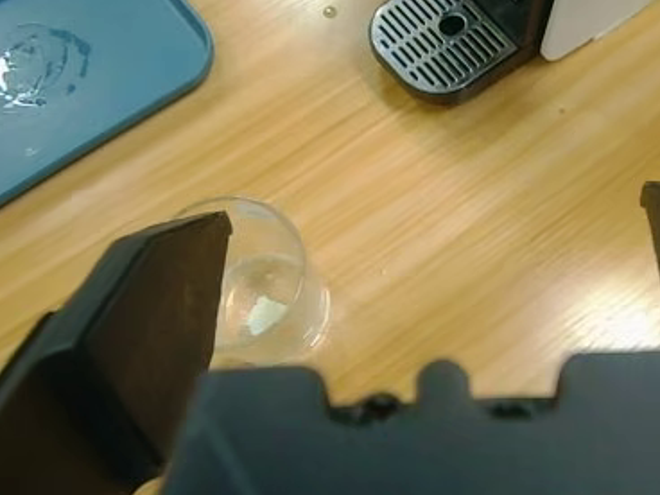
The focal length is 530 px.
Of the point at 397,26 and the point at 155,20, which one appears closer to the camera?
the point at 397,26

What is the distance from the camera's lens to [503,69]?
33.9 cm

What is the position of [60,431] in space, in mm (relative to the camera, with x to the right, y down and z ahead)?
(-37, 26, 83)

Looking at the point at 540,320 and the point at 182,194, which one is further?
the point at 182,194

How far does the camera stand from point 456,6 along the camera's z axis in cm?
34.8

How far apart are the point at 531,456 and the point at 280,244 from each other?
0.922 feet

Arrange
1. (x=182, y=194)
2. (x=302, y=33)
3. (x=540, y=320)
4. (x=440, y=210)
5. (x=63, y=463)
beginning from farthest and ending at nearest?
(x=302, y=33), (x=182, y=194), (x=440, y=210), (x=540, y=320), (x=63, y=463)

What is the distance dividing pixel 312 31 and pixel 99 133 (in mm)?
156

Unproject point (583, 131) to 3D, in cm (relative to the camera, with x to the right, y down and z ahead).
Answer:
(16.8, -7.8, 33.4)

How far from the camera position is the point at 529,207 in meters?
0.32

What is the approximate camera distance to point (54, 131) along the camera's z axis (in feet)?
1.27

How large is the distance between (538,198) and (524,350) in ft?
0.32

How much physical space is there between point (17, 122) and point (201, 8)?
0.14 meters

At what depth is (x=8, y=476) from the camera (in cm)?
7.3

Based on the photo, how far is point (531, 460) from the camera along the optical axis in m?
0.05

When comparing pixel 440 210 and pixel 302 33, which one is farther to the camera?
pixel 302 33

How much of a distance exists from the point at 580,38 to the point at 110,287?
0.35 meters

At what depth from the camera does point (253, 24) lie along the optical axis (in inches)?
15.65

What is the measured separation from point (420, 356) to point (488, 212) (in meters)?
0.10

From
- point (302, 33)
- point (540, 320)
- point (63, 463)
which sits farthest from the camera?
point (302, 33)

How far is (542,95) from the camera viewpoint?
34.7cm

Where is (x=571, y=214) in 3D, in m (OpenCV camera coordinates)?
(0.152, -0.021, 0.317)

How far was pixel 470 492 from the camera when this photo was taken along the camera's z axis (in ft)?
0.15
